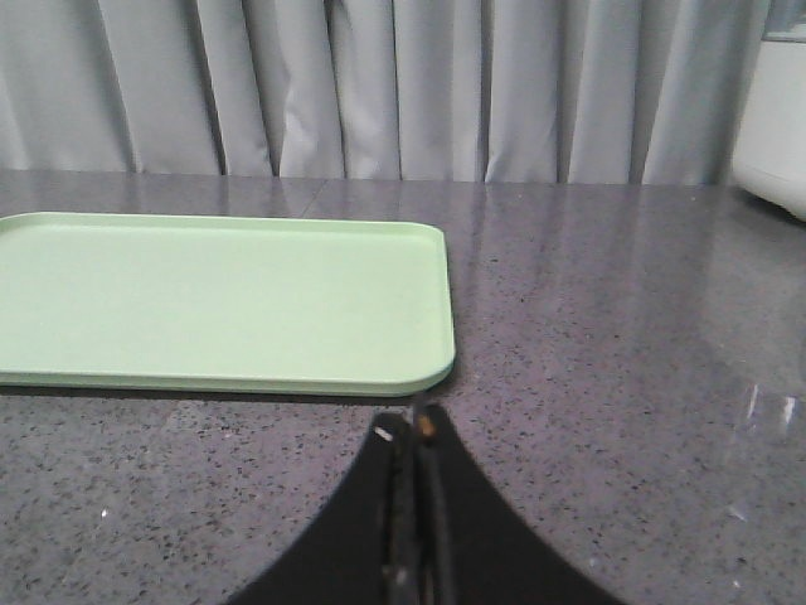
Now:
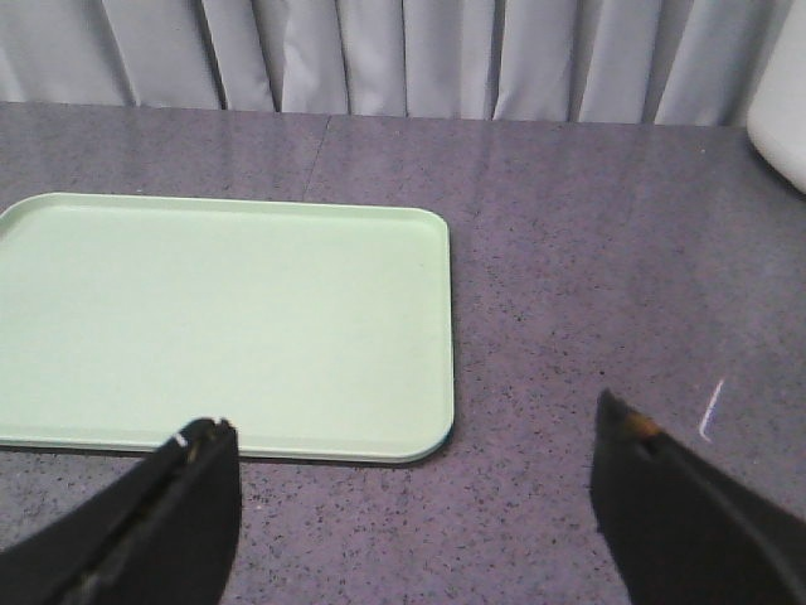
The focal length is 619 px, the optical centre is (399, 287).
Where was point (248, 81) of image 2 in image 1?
[249, 146]
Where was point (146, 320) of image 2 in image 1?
[121, 298]
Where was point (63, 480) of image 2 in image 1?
[0, 414]
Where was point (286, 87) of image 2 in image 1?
[285, 153]
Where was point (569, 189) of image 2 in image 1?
[565, 220]
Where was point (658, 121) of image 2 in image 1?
[645, 181]
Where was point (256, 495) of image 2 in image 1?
[225, 427]
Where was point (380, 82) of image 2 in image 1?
[375, 146]
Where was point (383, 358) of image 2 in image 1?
[376, 324]
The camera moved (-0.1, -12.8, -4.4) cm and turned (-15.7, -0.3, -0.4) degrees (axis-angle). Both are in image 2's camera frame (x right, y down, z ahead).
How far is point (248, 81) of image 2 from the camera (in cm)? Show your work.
Match in image 1: (249, 146)
Lens distortion: small
Corrected for the turn = (249, 146) rotated by (15.7, 0.3, 0.4) degrees = (238, -50)
Disparity in y = -50 - 81 = -131 px
Pixels from centre = -50 - 287 = -337 px
Depth = (focal length * move down - pixels from centre * move ahead) / disparity = (619 * (-12.8) - (-337) * (-4.4)) / (-131) = (-7923.2 - 1482.8) / (-131) = -9406 / (-131) = 71.8 cm
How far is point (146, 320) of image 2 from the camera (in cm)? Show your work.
Match in image 1: (121, 298)
Lens distortion: small
Corrected for the turn = (121, 298) rotated by (15.7, 0.3, 0.4) degrees = (116, 123)
Disparity in y = 123 - 320 = -197 px
Pixels from centre = 123 - 287 = -164 px
Depth = (focal length * move down - pixels from centre * move ahead) / disparity = (619 * (-12.8) - (-164) * (-4.4)) / (-197) = (-7923.2 - 721.6) / (-197) = -8644.8 / (-197) = 43.9 cm
